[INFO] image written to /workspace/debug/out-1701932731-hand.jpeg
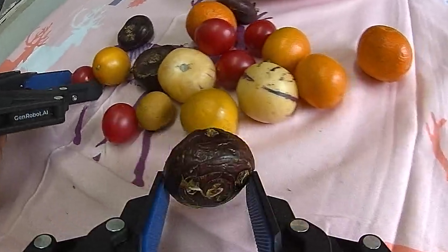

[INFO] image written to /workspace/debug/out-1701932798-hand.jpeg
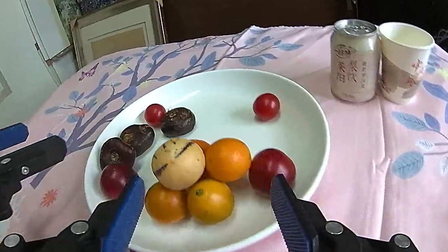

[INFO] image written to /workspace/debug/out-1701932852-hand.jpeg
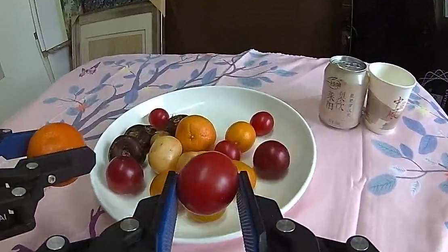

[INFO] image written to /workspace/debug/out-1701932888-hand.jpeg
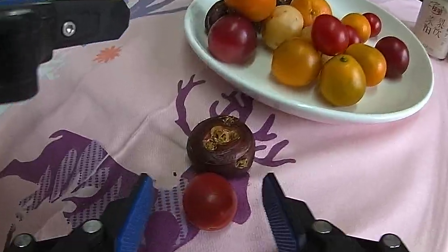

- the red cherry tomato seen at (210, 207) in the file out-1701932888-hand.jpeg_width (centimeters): 2.8
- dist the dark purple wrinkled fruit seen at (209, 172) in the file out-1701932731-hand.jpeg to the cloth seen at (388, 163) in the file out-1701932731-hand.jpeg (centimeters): 11.1
